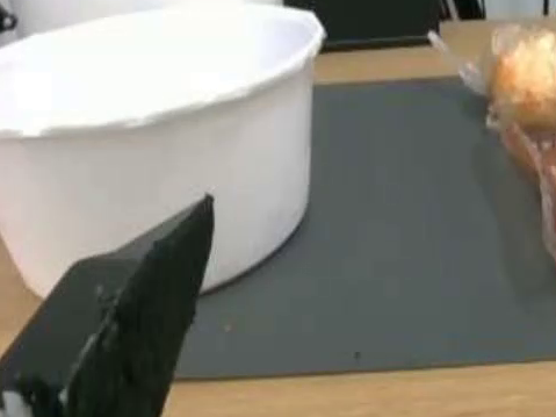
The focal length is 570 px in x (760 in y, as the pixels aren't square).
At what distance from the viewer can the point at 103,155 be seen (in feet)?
0.995

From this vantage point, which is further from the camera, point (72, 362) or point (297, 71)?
point (297, 71)

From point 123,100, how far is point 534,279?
0.341 metres

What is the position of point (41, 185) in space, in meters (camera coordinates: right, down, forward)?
(-0.121, -0.009, 0.322)

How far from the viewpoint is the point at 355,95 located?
58.4 centimetres

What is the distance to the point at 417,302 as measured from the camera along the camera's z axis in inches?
12.02

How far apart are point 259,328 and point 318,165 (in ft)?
0.558

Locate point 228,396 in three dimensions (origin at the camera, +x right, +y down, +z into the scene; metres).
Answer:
(-0.023, 0.068, 0.280)

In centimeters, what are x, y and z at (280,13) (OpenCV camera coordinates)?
(0.4, -11.2, 44.2)

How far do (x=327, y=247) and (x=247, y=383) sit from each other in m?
0.103

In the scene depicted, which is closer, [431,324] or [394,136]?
[431,324]

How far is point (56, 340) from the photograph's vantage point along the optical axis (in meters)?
0.089

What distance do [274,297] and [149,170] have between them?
86 mm

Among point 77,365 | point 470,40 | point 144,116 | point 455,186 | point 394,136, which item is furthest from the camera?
point 470,40

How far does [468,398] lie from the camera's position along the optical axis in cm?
24.7

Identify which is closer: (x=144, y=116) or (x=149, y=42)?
(x=144, y=116)

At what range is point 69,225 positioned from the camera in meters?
0.331

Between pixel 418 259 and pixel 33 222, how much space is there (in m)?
0.218

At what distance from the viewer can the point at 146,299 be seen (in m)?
0.102

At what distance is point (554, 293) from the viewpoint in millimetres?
292

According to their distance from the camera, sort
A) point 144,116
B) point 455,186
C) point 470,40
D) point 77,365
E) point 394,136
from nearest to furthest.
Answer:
point 77,365
point 144,116
point 455,186
point 394,136
point 470,40

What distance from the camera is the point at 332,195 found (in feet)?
1.367

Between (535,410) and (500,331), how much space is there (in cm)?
4.6
